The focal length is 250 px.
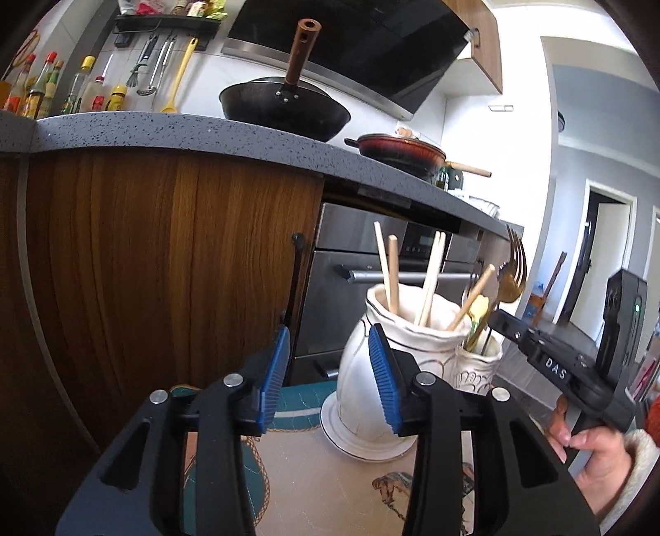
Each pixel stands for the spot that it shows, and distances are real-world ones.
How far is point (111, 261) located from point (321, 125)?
1.734 feet

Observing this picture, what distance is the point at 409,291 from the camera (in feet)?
0.704

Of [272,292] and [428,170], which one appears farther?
[428,170]

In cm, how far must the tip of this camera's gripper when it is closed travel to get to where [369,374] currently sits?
5.8

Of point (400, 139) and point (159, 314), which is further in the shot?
point (400, 139)

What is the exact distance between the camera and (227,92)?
461mm

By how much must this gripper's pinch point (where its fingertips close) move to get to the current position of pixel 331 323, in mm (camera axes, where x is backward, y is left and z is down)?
(-346, -8, 65)

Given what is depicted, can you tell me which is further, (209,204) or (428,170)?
(428,170)

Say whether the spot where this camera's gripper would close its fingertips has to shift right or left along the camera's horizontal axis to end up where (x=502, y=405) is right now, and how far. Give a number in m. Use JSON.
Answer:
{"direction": "right", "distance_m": 0.057}

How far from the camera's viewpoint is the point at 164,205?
26.4 cm

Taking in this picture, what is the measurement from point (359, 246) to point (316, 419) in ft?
0.992

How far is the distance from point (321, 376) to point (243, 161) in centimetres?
44.1

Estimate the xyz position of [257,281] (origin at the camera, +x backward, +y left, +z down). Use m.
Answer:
(-0.370, 0.103, 0.016)

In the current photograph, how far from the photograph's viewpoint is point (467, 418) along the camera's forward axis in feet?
0.206

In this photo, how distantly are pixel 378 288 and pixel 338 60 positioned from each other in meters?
0.962

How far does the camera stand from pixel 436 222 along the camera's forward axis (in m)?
0.707

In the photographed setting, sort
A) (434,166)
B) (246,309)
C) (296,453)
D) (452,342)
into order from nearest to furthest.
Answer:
(452,342)
(296,453)
(246,309)
(434,166)

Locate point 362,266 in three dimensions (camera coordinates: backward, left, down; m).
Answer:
(-0.467, -0.066, -0.008)

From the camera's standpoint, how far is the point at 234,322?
1.215 feet

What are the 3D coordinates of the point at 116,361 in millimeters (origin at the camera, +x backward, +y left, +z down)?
(-278, 331, 144)

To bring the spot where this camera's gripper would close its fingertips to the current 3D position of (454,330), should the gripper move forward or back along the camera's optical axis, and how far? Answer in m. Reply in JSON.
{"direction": "forward", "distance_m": 0.026}

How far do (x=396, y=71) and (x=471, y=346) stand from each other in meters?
1.091

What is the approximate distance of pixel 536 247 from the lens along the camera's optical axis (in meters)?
0.841

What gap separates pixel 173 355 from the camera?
0.331 meters

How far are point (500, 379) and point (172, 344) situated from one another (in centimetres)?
166.6

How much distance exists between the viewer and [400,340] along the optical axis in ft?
0.505

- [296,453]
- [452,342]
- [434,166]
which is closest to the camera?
[452,342]
